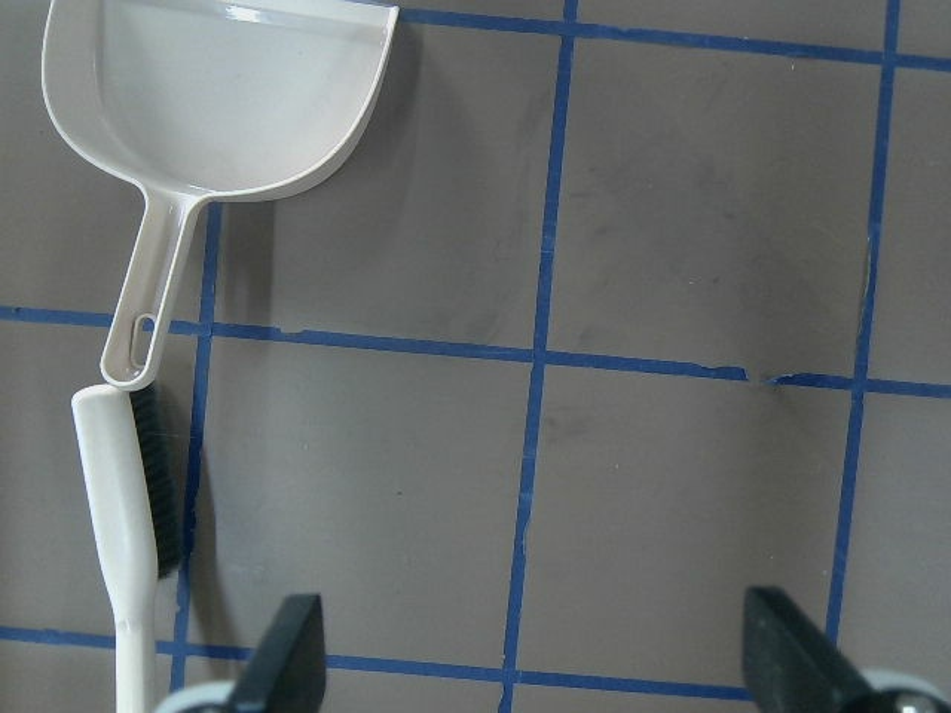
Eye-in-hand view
In your own frame, how far and which ways do you need to move to touch the dustpan handle seen at (159, 253) (millimetres)? No need to be exact. Just the number. Use signs: + is right and down and forward.
Answer: -222, -99, 302
